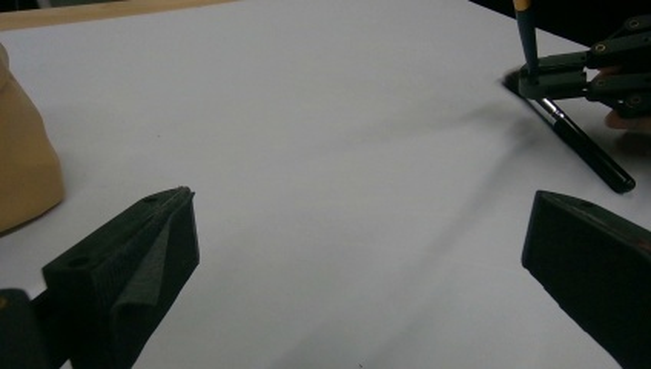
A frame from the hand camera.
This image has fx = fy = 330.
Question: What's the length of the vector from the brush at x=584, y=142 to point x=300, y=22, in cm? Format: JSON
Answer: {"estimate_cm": 29.0}

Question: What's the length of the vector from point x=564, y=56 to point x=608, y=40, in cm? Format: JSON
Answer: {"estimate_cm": 2.6}

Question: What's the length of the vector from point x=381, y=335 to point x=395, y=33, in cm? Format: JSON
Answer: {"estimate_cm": 34.1}

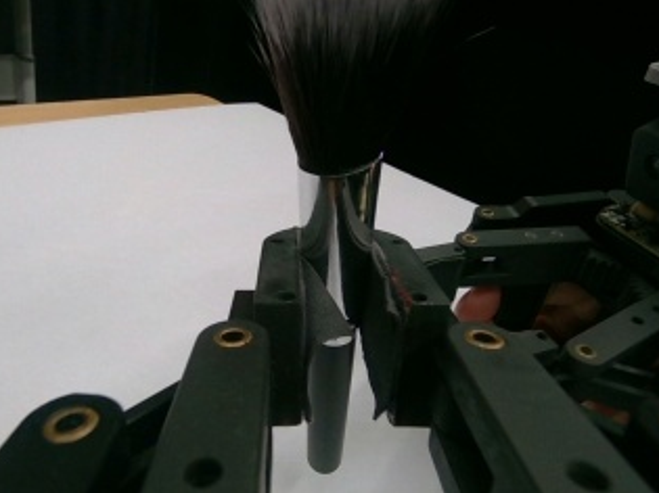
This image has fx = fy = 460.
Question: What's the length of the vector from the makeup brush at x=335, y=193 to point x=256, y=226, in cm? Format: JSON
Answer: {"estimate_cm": 25.7}

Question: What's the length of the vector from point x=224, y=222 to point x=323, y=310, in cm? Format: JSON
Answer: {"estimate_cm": 25.5}

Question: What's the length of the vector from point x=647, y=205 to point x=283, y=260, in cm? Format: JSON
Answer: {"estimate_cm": 15.5}

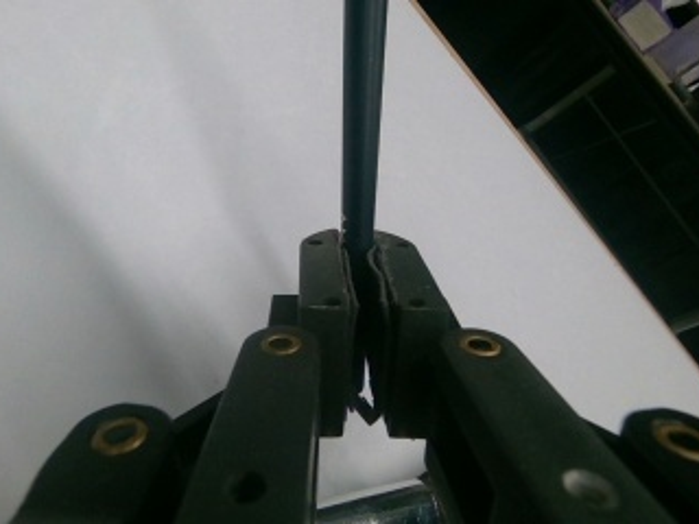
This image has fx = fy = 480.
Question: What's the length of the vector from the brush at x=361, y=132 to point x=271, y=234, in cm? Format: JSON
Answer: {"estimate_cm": 7.4}

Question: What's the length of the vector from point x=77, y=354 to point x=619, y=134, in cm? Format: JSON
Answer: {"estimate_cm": 161.5}

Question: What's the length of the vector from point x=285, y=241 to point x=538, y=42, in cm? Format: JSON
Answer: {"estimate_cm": 159.4}

